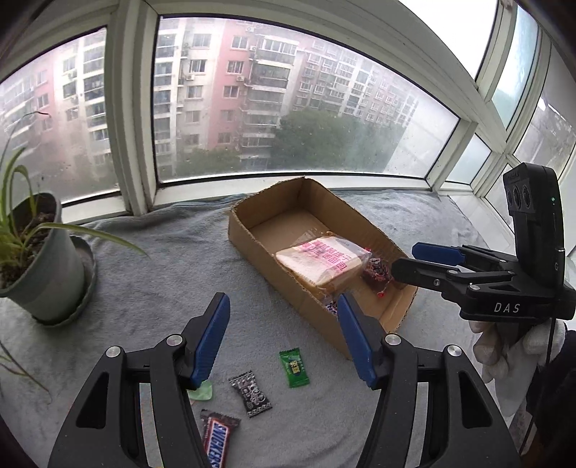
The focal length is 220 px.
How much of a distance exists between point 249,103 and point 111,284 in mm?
336

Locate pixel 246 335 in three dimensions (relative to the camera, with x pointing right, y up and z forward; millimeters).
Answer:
(-44, -113, 242)

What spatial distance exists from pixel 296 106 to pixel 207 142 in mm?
163

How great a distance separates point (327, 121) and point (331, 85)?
0.076 metres

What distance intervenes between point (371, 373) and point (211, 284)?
246 mm

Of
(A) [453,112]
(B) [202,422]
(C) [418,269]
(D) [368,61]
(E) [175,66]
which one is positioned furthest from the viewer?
(A) [453,112]

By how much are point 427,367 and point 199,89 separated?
0.368 meters

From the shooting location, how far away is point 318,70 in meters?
0.287

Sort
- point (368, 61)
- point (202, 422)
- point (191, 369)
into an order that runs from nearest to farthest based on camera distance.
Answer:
point (191, 369) → point (202, 422) → point (368, 61)

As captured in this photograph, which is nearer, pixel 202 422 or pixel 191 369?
pixel 191 369

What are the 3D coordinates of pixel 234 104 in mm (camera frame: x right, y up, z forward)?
(-76, 209, 291)

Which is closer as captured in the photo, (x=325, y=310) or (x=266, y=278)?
(x=325, y=310)

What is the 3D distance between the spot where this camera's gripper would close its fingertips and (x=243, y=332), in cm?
14.4

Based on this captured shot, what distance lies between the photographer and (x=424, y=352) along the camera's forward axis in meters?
0.066

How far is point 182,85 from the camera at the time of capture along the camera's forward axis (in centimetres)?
23.2

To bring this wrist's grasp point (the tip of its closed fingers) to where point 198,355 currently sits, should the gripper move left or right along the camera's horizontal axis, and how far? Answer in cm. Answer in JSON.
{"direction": "left", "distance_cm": 3.1}

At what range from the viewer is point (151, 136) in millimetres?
261

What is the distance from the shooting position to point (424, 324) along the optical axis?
0.992 ft

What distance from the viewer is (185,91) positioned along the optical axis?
9.48 inches

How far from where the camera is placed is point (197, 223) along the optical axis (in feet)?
1.075

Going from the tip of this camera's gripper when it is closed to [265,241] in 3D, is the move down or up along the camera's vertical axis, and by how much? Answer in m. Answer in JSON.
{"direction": "up", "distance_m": 0.032}

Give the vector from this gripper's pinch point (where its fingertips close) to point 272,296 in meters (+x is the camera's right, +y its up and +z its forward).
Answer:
(-0.015, -0.039, 0.154)

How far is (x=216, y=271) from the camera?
289mm

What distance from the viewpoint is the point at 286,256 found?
282 mm

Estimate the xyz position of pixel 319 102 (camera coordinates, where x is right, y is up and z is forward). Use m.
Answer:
(0.064, 0.248, 0.341)

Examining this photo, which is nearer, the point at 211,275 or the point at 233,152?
the point at 211,275

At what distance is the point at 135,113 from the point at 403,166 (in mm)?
681
